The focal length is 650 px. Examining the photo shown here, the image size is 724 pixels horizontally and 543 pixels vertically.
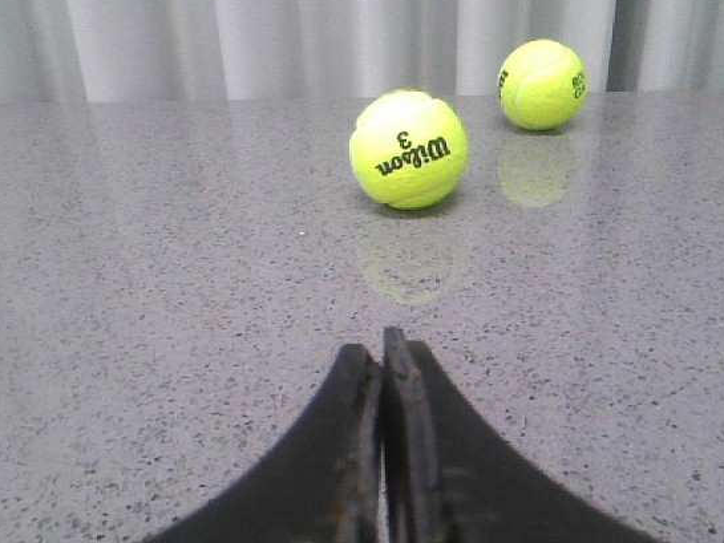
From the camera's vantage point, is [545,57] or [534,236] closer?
[534,236]

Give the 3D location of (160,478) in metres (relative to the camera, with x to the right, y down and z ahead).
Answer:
(-0.059, 0.061, 0.199)

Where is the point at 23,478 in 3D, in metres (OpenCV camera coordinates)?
(-0.101, 0.062, 0.204)

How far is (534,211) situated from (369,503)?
30.2 cm

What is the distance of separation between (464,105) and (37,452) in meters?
0.451

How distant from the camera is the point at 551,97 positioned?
1.466 ft

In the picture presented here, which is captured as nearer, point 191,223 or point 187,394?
point 187,394

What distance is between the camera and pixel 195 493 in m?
0.193

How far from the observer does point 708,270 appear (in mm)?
291

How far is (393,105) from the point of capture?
32.2 cm

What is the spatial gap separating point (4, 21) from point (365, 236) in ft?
1.552

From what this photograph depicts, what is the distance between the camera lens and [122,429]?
8.65 inches

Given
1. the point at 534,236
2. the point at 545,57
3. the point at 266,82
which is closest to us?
the point at 534,236

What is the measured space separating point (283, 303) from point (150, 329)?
0.054 meters

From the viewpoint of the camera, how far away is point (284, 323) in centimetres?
26.8

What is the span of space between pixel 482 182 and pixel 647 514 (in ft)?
0.825

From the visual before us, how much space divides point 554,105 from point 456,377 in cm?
28.7

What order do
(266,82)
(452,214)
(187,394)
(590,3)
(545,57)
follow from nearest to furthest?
(187,394), (452,214), (545,57), (590,3), (266,82)

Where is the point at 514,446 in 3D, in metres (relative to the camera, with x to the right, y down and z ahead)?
(0.047, 0.053, 0.202)

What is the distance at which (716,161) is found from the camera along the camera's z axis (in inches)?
16.39

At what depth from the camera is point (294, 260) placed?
1.040ft

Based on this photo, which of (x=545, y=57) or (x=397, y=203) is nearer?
(x=397, y=203)

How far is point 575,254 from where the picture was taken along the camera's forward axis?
31.0 centimetres
